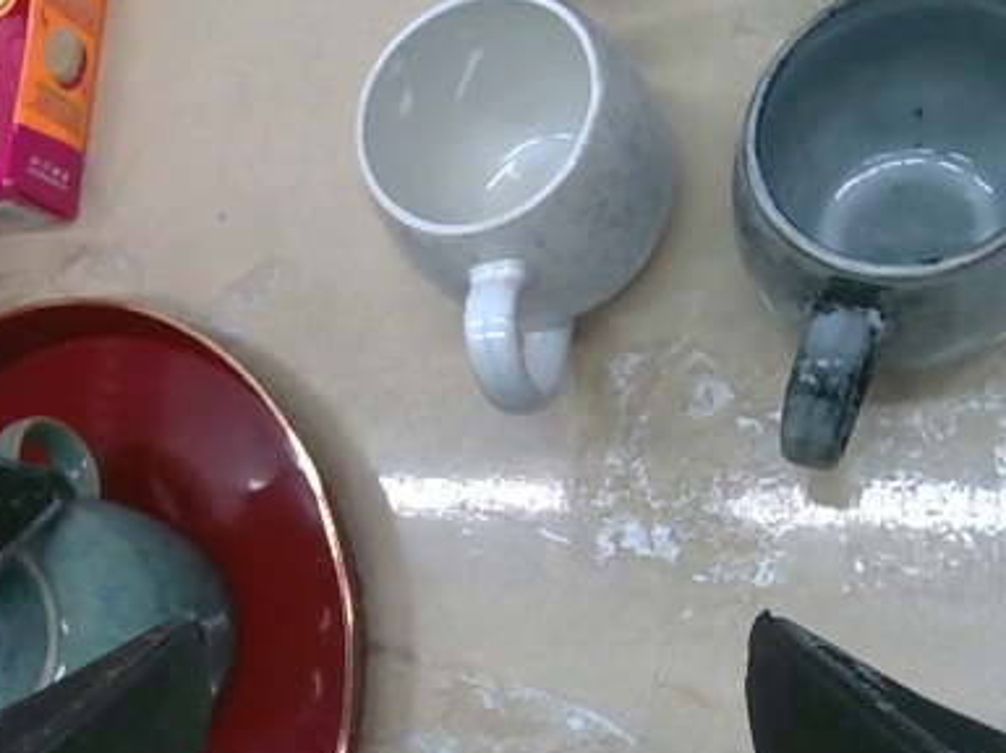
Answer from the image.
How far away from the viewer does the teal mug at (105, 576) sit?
0.341 m.
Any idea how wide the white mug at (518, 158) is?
0.087 m.
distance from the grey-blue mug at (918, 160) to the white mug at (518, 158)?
0.137 m.
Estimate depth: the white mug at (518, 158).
0.376 m.
